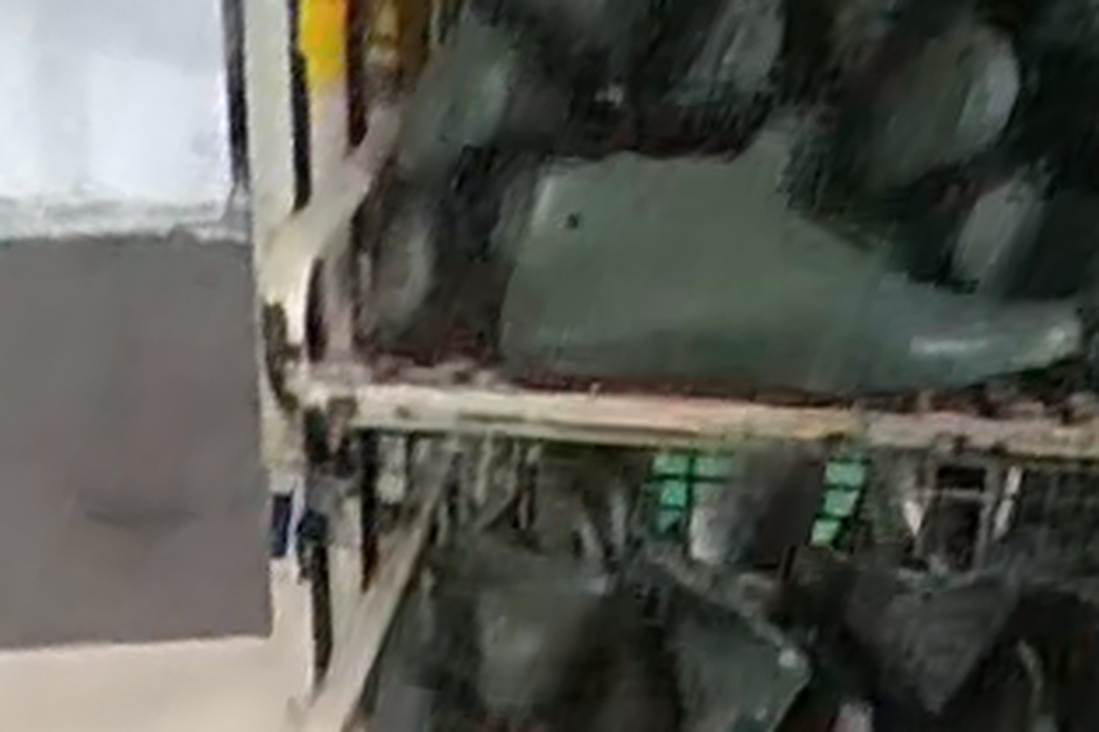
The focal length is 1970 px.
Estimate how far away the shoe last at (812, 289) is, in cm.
82.7
